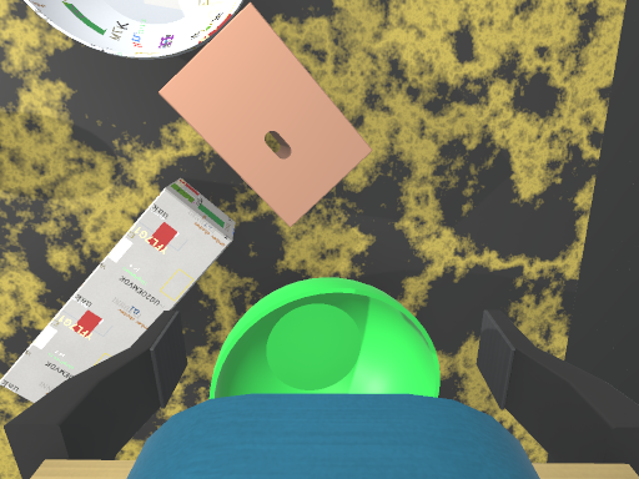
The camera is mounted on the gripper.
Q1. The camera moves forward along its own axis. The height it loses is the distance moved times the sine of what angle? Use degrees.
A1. 73

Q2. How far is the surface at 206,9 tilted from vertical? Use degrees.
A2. 47

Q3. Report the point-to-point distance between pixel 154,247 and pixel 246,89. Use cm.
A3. 8.4

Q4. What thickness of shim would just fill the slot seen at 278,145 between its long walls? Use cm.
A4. 0.7

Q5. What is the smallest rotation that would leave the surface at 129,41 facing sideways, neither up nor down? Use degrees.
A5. 37

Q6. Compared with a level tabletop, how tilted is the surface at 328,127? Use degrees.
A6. 0

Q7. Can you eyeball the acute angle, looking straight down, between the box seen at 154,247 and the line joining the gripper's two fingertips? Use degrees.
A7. 46

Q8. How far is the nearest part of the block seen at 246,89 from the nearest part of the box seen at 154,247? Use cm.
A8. 2.6

